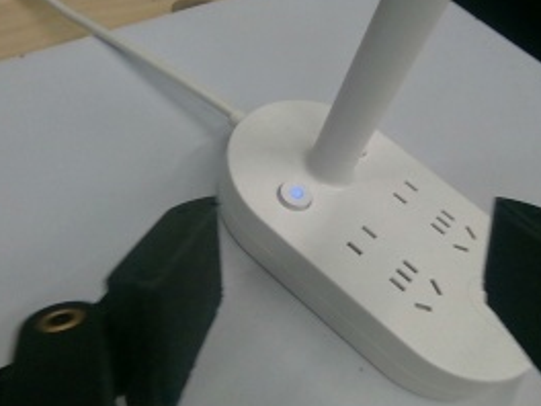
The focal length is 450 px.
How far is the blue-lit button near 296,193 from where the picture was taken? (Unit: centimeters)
~20.4 centimeters.

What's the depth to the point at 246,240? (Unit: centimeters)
~21.0 centimeters.

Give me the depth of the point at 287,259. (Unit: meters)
~0.197 meters.

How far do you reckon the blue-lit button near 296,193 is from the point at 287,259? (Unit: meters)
~0.030 meters.

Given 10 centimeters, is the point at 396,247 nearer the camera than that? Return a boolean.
False

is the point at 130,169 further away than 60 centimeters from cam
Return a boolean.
False

